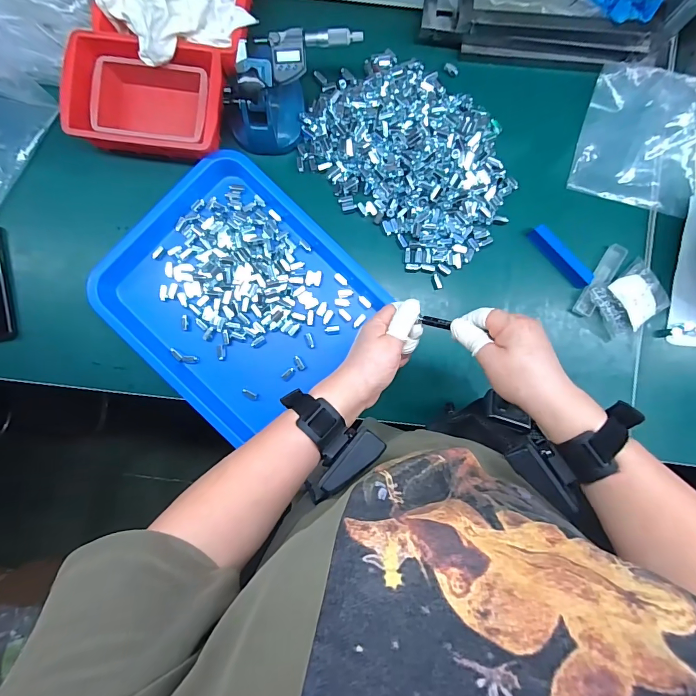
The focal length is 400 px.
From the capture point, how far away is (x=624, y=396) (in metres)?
0.584

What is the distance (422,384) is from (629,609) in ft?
1.299

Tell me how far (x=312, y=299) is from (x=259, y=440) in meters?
0.273

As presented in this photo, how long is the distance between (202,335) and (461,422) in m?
0.382

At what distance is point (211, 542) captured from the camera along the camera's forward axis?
0.308m

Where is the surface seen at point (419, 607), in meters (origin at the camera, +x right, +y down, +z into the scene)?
(0.036, 0.132, 0.201)

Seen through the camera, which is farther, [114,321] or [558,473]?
[114,321]

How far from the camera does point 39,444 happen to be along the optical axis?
109.9 centimetres

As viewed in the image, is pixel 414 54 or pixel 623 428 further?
pixel 414 54

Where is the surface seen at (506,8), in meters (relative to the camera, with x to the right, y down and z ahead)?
(0.215, -0.461, 0.538)

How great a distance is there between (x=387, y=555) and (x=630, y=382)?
544 millimetres

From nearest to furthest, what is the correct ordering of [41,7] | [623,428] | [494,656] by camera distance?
[494,656], [623,428], [41,7]

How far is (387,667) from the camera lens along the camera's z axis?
17.6cm

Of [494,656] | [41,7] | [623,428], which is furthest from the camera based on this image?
[41,7]

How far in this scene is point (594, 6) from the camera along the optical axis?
20.75 inches

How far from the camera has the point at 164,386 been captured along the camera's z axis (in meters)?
0.582

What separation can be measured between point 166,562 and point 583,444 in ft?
1.050

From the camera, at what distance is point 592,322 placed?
584mm

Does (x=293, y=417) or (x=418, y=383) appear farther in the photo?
(x=418, y=383)

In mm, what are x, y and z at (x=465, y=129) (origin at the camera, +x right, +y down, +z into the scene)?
(168, -312, 566)

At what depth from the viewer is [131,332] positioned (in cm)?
55.9

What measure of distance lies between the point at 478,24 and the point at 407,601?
0.672m

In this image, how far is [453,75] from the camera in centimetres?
58.8
